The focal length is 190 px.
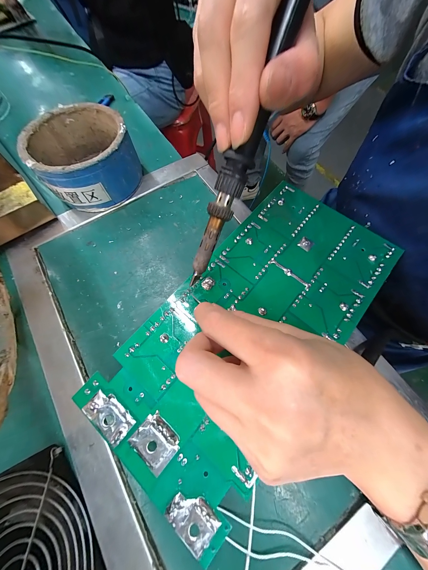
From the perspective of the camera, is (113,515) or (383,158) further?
(383,158)

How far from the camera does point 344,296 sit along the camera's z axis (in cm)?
17.3

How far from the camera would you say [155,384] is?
0.496ft

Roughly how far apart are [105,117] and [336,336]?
1.206ft

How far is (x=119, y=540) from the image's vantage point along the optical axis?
0.499 feet

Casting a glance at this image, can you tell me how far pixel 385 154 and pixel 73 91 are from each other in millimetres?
537

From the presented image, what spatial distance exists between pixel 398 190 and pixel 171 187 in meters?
0.26

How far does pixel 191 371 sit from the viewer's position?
9.1 centimetres

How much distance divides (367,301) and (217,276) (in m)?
0.13

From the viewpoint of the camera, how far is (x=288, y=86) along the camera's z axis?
0.319 feet

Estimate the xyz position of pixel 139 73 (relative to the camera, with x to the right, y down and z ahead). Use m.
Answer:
(-0.247, -0.700, 0.638)

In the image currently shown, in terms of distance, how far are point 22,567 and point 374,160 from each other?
401 millimetres

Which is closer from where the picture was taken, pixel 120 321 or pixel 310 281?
pixel 310 281

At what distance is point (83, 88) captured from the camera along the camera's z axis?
0.37 m

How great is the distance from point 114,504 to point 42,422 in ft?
0.32

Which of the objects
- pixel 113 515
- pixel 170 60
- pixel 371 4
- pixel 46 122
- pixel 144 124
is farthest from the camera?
pixel 170 60

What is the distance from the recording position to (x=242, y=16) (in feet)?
0.28

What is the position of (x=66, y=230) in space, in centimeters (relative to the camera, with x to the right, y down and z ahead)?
(-19.7, -7.3, 25.8)

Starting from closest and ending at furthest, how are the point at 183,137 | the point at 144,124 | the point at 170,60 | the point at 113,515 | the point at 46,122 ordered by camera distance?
the point at 113,515
the point at 46,122
the point at 144,124
the point at 170,60
the point at 183,137

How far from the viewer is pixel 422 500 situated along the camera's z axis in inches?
3.44

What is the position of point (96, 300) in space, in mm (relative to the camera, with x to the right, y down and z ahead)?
(-140, 18, 230)

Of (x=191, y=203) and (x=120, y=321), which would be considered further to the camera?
(x=191, y=203)

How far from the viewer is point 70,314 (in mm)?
221
